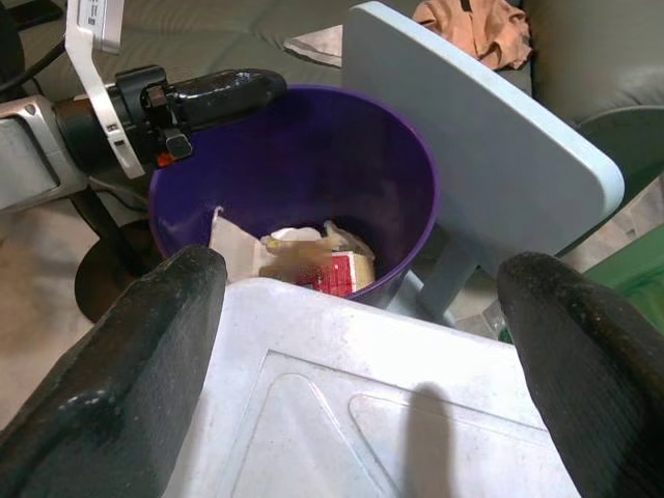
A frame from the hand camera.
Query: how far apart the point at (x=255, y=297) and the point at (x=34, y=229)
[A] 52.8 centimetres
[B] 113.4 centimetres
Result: B
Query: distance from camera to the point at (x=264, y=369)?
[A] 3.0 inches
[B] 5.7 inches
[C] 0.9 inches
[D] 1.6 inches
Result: B
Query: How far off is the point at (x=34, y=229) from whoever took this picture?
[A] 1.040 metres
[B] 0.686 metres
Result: A
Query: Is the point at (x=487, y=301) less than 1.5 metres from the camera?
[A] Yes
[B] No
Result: A
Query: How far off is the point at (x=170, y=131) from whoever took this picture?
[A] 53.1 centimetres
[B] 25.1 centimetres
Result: B
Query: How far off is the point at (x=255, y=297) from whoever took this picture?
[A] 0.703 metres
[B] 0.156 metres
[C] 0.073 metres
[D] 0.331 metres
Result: B
